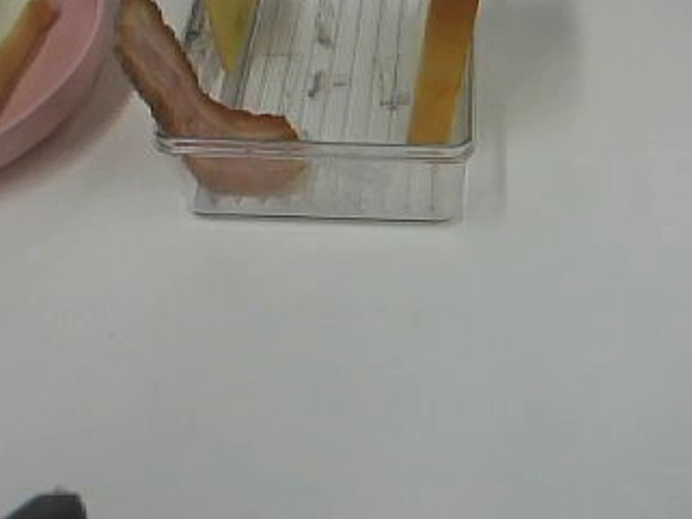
is the spot at (67,177) closer than 40 cm to the camera
(yes/no)
Answer: No
What's the camera's distance to the spot at (121,377), in cm? Round it.
Answer: The depth at the spot at (121,377) is 43 cm.
what's the real distance the spot at (126,416) to the spot at (67,177)
In cm, please. Round it.
Answer: The spot at (126,416) and the spot at (67,177) sit about 14 cm from each other.
Which is the more faraway one, the spot at (352,52) or the spot at (14,315)?
Answer: Of the spot at (352,52) and the spot at (14,315), the more distant from the viewpoint is the spot at (352,52).
The spot at (369,52) further away than the spot at (126,416)? (yes/no)
Answer: Yes
Distance of the spot at (587,440) from the lens, in cm? Round it.
Answer: In this image, the depth of the spot at (587,440) is roughly 40 cm.
Please determine how far apart the spot at (352,52) and the spot at (587,440) are. In cm, please. Round it.
Answer: In the real scene, the spot at (352,52) and the spot at (587,440) are separated by 25 cm, point to point.
